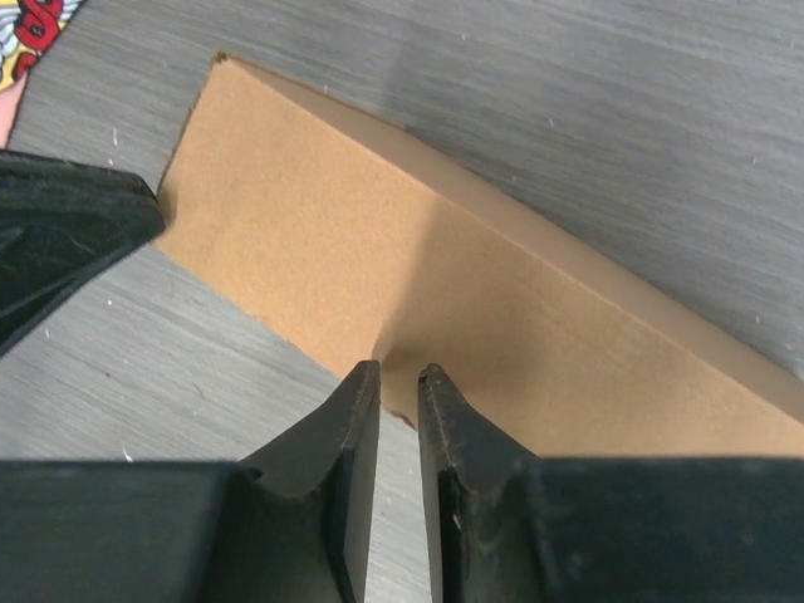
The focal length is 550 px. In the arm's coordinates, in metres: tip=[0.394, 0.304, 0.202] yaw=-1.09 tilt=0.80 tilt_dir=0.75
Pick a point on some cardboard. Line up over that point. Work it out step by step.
Cardboard: pixel (392, 264)
Spot straight below the gripper: (396, 373)
Gap right in the image: about 0.000 m
Gap up in the image: about 0.030 m
Image right, in the arm's axes = (cos(yaw), sin(yaw)) = (cos(-1.09), sin(-1.09)) = (0.462, -0.887)
Image up, in the arm's axes = (-sin(yaw), cos(yaw)) = (0.887, 0.462)
Move = gap right * image right + gap up * image up = 0.000 * (0.462, -0.887) + 0.030 * (0.887, 0.462) = (0.027, 0.014) m
Goal = tip + move = (0.394, 0.304) + (0.027, 0.014) = (0.421, 0.318) m
Length of the move = sqrt(0.027^2 + 0.014^2) = 0.030 m
Lined up before moving (within 0.02 m)? 0.030 >= 0.02, so no
